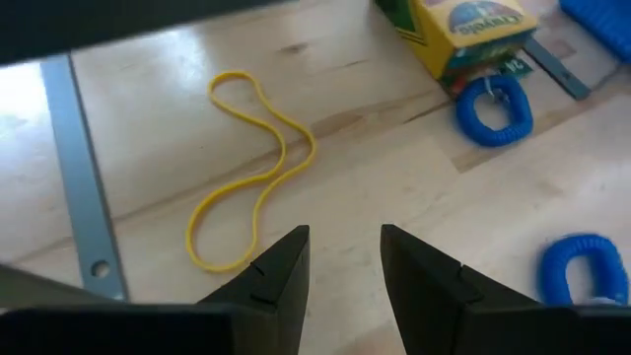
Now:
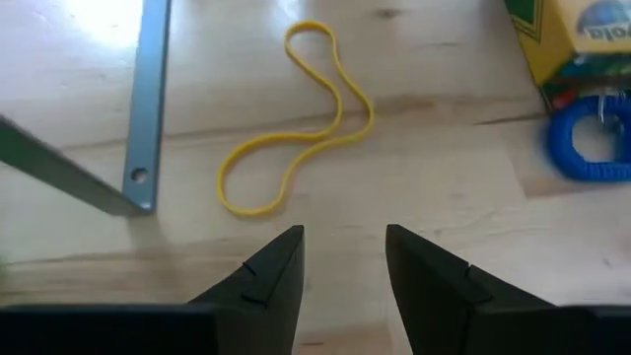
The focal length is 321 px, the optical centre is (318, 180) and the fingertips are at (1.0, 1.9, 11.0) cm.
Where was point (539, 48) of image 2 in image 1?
[428, 50]
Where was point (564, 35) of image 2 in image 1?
[443, 36]
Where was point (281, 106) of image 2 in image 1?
[226, 156]
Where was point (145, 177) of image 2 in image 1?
[108, 270]
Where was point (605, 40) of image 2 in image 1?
[472, 34]
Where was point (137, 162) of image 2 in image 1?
[93, 256]
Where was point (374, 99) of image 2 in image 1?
[310, 126]
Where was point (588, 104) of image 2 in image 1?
[477, 85]
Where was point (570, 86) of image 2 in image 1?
[459, 74]
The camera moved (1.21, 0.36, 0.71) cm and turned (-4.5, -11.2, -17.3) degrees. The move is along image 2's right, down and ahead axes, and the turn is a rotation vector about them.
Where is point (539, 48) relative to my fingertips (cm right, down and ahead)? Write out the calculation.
Match in image 1: (428, 50)
Lens distortion: small, but there's too little parallax to triangulate reliably
Depth by eye ~ 18.0 cm
Right of the camera ~ 12.6 cm
Down from the camera ~ -7.5 cm
Offset = (right, down, depth) - fingertips = (12.6, -7.5, 18.0) - (1.0, 1.9, 11.0) = (11.6, -9.4, 7.0) cm
Between the fingers? no
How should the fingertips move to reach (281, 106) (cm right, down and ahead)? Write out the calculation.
Match in image 1: (226, 156)
Lens distortion: small
With the camera's turn undone = (226, 156) rotated by (4.5, 11.2, 17.3) degrees = (304, 115)
Parallax in x = 304 - 281 = 23 px
Pixels from centre = 304 - 318 = -14 px
Depth = (focal length * move right - pixels from centre * move ahead) / parallax = (321 * 1.21 - (-14) * 0.71) / 23 = (388.41 - (-9.94)) / 23 = 398.35 / 23 = 17.3 cm
Right of the camera = (x - centre x) * depth / focal length = (281 - 318) * 17.3 / 321 = -2.0 cm
Down from the camera = (y - centre y) * depth / focal length = (106 - 180) * 17.3 / 321 = -4.0 cm
Offset = (right, down, depth) - fingertips = (-2.0, -4.0, 17.3) - (1.0, 1.9, 11.0) = (-3.0, -5.9, 6.3) cm
Between the fingers? no
